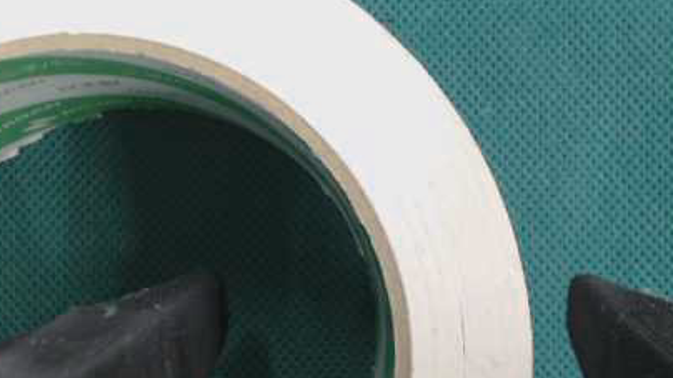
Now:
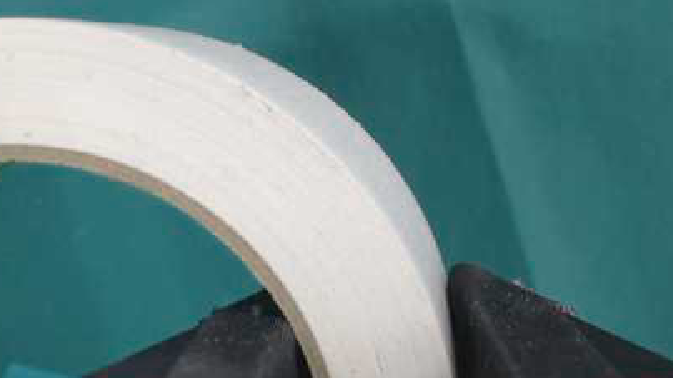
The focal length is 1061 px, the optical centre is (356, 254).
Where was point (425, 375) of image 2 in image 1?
moved
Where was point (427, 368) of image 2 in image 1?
moved
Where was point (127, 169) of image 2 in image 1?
moved
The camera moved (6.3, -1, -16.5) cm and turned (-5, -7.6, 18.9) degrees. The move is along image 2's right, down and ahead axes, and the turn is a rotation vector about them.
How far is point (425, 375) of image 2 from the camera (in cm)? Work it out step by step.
Match in image 1: it moved, so can't triangulate
Depth by eye ≈ 12.7 cm
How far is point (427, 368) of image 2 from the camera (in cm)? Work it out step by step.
Match in image 1: it moved, so can't triangulate
Depth by eye ≈ 12.7 cm
